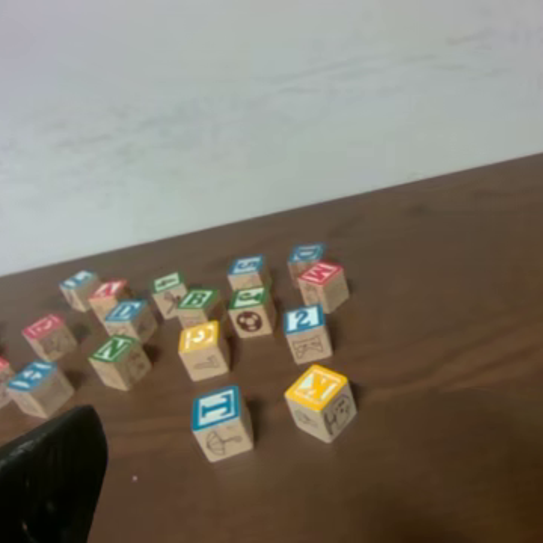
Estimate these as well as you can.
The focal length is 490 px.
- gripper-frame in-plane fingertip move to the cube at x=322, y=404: 1.3 cm to the left; 12.1 cm down
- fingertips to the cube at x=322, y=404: 19.9 cm
